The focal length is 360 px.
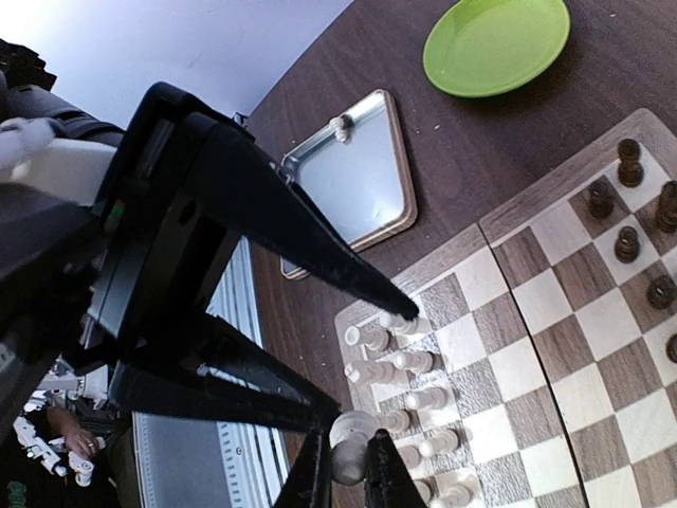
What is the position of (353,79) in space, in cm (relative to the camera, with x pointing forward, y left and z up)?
(42.6, -1.3, 21.9)

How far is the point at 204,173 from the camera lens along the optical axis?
8.6 centimetres

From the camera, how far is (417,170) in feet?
1.02

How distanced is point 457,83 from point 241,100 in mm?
513

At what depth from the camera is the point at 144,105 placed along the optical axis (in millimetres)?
87

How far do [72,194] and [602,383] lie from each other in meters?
0.25

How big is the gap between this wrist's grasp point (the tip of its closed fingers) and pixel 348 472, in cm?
1.3

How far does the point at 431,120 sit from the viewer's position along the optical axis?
1.040ft

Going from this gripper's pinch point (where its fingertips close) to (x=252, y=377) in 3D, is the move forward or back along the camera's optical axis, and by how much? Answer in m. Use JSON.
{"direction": "forward", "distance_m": 0.042}

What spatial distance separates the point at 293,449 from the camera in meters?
0.32

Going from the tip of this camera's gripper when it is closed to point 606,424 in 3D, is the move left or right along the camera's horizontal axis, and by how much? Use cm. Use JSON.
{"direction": "right", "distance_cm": 13.5}

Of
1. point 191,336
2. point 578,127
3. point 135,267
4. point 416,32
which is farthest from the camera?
point 416,32

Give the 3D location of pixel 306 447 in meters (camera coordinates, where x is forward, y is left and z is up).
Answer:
(0.080, 0.009, -0.049)

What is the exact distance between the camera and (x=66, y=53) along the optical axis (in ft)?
1.52

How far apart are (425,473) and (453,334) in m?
0.10

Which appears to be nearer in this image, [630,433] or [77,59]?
[630,433]

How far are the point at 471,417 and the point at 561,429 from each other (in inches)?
2.23

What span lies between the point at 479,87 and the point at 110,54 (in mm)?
639

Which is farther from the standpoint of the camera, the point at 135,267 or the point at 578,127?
the point at 578,127

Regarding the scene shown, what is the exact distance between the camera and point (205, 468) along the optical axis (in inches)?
16.46

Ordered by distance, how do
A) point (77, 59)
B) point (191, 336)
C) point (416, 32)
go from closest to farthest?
point (191, 336) < point (416, 32) < point (77, 59)

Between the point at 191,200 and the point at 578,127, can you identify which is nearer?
the point at 191,200

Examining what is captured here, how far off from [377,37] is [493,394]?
437 mm

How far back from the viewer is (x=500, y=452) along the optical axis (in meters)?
0.17

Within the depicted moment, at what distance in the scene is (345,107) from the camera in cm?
42.0

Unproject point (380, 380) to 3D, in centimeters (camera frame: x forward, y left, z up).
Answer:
(23.6, -2.5, -8.9)

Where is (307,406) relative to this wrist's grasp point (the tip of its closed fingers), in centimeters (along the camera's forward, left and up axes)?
(2.6, 1.5, 0.0)
